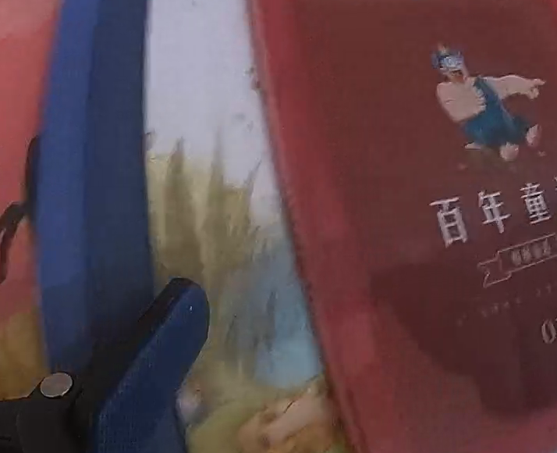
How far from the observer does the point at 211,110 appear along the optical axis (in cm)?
14.8

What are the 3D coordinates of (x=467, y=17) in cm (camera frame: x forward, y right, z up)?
(18.3, 8.1, 9.1)

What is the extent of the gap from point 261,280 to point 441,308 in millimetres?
58

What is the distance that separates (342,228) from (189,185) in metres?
0.048

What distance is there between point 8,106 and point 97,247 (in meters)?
0.057

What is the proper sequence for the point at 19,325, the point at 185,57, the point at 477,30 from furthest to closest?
the point at 477,30 → the point at 185,57 → the point at 19,325

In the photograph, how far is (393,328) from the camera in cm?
14.4

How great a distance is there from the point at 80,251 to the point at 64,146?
3.1 centimetres

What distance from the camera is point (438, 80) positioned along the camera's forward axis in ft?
0.559

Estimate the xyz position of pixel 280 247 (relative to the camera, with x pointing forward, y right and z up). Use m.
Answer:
(0.144, 0.000, -0.006)

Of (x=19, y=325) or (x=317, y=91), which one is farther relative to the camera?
(x=317, y=91)

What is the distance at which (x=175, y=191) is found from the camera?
139 millimetres

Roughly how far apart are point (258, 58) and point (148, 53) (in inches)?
1.49

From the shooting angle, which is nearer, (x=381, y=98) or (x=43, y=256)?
(x=43, y=256)

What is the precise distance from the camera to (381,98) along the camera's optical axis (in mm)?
163

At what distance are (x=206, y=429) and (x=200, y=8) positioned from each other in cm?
13.4

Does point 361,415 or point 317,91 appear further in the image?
point 317,91

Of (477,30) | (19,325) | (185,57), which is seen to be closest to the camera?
(19,325)

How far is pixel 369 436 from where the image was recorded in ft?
0.438

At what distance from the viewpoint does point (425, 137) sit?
16.3cm

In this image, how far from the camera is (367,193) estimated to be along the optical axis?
15.3cm

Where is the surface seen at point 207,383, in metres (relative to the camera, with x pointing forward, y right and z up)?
(0.128, -0.021, -0.043)

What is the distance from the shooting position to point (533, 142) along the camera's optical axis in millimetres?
172
